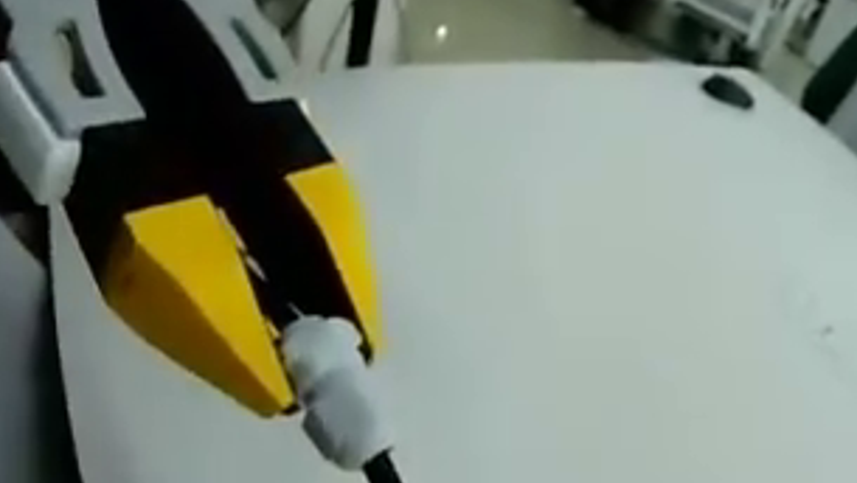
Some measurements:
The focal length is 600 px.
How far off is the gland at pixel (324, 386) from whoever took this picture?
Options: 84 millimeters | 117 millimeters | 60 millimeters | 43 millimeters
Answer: 117 millimeters
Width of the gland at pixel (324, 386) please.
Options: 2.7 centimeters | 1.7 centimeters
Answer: 1.7 centimeters
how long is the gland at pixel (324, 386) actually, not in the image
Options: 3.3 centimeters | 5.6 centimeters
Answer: 3.3 centimeters
